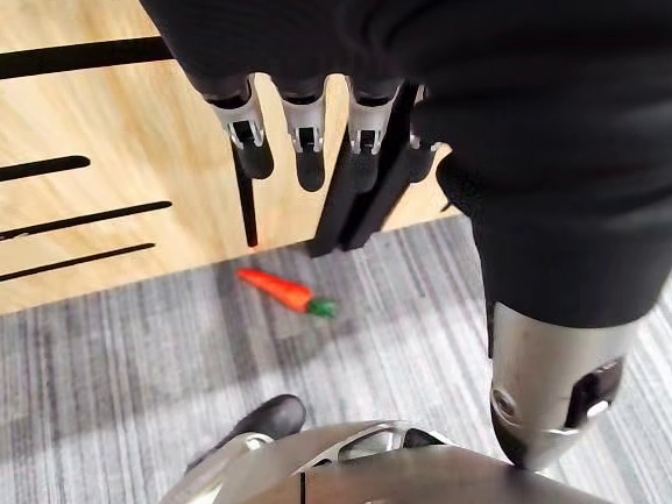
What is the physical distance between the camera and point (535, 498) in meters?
0.088

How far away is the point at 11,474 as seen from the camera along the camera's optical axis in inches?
19.19

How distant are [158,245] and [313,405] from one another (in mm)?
352

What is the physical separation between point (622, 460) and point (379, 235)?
63.2 cm

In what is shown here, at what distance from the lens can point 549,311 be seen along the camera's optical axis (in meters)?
0.071

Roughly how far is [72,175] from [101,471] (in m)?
0.445

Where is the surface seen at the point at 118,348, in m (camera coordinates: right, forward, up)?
(-0.355, 0.577, -0.158)

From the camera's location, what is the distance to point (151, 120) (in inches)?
11.70

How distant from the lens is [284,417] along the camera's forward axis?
0.556 m

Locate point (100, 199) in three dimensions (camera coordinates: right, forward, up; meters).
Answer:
(-0.229, 0.354, 0.051)

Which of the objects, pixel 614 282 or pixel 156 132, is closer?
pixel 614 282

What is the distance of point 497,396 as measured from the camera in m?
0.096

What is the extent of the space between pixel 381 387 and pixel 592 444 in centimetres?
42.0

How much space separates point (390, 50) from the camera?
0.064 m

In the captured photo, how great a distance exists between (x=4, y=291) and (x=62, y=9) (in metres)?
0.395

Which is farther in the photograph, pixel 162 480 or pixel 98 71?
pixel 162 480

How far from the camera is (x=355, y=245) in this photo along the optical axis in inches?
27.19

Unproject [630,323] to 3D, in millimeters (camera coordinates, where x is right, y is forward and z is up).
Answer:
(59, 69, -14)

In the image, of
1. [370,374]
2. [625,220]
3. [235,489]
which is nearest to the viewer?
[625,220]

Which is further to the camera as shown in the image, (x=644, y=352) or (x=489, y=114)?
(x=644, y=352)

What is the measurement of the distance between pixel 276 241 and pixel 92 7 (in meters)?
0.387

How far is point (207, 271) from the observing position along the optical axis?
65.4 centimetres

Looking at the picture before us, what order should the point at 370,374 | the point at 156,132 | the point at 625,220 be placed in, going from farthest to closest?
the point at 370,374 > the point at 156,132 > the point at 625,220
